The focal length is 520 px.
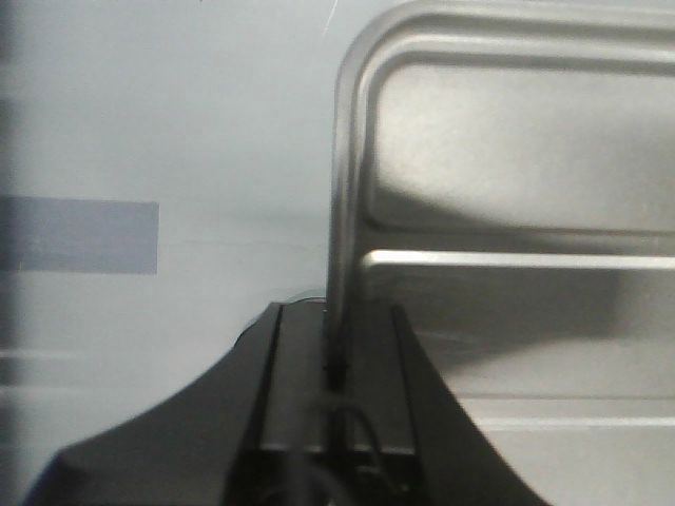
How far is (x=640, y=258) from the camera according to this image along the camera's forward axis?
148mm

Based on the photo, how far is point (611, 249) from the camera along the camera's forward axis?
151mm

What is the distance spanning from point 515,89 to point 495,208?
0.033 meters

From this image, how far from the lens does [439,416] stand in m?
0.077

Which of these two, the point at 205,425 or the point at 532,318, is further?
the point at 532,318

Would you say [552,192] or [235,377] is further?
[552,192]

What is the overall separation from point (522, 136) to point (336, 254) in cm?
6.6

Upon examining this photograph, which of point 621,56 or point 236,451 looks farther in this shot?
point 621,56

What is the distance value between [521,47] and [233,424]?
0.329 ft

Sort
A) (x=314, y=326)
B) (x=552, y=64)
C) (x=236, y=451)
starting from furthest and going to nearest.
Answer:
(x=552, y=64)
(x=314, y=326)
(x=236, y=451)

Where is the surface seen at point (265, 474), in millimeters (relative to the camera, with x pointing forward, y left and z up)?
(74, 9, -35)

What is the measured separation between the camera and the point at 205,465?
0.060 metres

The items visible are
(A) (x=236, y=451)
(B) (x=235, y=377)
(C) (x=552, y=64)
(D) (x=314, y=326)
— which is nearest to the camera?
(A) (x=236, y=451)

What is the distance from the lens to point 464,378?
0.500 feet

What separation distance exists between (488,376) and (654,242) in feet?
0.194

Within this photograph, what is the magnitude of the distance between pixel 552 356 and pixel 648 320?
0.093 feet

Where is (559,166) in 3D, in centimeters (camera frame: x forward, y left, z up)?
(14.6, -6.5, 1.8)

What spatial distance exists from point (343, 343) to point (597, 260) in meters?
0.089

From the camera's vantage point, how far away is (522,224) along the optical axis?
149mm

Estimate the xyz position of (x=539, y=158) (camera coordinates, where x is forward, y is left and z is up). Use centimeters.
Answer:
(14.6, -5.9, 2.0)

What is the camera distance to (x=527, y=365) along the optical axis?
0.158 metres

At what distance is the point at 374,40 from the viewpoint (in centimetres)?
11.3

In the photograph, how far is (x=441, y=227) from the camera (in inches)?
5.84
